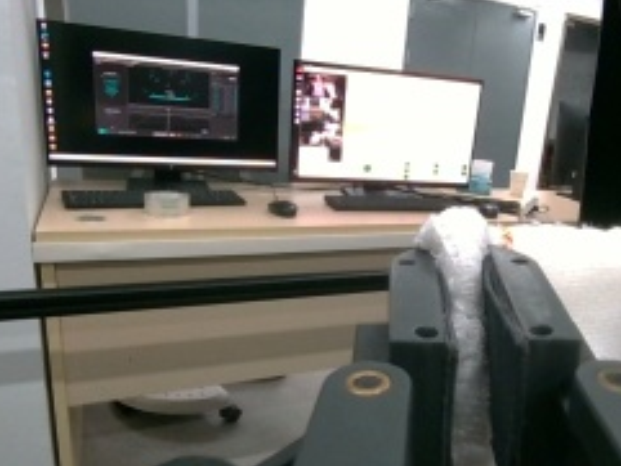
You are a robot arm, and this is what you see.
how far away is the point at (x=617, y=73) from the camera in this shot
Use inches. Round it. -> 49 in
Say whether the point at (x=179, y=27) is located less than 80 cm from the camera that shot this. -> no
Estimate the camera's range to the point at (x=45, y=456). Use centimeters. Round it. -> 132 cm
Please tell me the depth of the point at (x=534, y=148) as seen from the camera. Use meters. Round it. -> 5.26 m
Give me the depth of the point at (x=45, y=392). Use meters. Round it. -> 1.28 m
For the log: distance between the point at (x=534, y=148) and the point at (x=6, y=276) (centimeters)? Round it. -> 501 cm
